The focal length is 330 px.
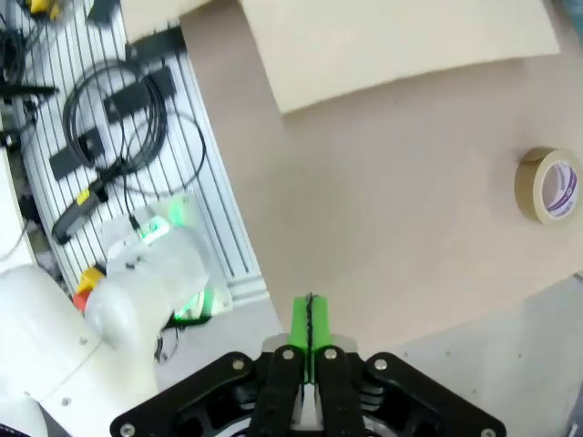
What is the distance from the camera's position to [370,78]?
0.28m

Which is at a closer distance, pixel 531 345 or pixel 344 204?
pixel 344 204

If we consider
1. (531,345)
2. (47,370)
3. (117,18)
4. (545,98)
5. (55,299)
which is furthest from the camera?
(531,345)

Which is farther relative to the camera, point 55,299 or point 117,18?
point 117,18

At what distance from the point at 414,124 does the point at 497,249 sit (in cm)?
22.3

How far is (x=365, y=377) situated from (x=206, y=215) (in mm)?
520

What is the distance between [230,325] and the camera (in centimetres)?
141.6

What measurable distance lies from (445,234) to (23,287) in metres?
0.50

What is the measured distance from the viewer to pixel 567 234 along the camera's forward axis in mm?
394

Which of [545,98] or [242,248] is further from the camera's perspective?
[242,248]

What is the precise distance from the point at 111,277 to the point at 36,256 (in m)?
0.43

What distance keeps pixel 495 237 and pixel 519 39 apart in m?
0.28

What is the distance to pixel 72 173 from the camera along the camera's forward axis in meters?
0.56

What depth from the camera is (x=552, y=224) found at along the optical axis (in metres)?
0.35

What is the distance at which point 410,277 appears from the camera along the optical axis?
43.1 centimetres

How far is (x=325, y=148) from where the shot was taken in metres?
0.39

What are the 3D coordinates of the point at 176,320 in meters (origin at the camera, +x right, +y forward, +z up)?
(-0.238, 0.621, -0.192)

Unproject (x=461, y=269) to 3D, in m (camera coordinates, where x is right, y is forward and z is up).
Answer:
(0.245, 0.423, -0.061)

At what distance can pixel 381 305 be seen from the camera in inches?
17.52

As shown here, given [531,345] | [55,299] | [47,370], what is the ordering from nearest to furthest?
[47,370] → [55,299] → [531,345]

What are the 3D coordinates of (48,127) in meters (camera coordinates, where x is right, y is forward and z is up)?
(-0.537, 0.549, 0.222)

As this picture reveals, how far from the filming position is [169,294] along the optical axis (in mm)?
455

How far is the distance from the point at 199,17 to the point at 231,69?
0.300 feet
